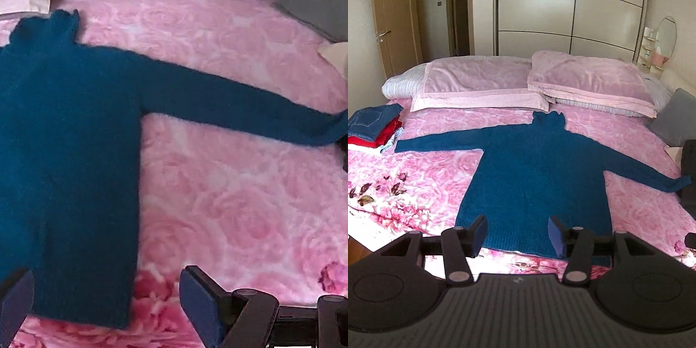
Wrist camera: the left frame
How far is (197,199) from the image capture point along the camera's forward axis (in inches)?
22.79

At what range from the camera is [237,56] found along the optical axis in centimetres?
83.4

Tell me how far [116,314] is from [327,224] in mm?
331

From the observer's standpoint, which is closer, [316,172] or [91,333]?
[91,333]

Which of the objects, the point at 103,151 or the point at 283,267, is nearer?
the point at 283,267

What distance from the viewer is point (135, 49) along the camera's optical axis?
2.723 ft

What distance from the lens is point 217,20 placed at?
92.4 cm

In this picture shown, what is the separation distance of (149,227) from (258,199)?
171mm

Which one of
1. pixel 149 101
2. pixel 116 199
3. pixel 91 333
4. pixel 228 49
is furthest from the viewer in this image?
pixel 228 49

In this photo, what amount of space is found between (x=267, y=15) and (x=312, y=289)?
730 mm

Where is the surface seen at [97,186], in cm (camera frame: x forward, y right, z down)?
(57.1, -11.1, 1.8)

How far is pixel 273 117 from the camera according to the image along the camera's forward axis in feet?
2.306

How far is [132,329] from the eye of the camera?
0.461 metres

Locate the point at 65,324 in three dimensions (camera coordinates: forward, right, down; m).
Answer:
(0.457, -0.131, 0.190)

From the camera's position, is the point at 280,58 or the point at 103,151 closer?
the point at 103,151

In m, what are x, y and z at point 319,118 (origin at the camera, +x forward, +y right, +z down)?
(0.706, 0.277, -0.102)

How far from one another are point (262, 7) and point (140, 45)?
383 mm

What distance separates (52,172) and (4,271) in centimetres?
17.5

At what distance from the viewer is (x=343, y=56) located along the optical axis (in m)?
0.804

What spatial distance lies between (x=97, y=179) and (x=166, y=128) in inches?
6.41

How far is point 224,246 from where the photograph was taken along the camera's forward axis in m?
0.531

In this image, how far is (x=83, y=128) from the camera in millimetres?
649

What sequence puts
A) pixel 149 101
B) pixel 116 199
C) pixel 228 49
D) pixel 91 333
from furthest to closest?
pixel 228 49 > pixel 149 101 > pixel 116 199 > pixel 91 333
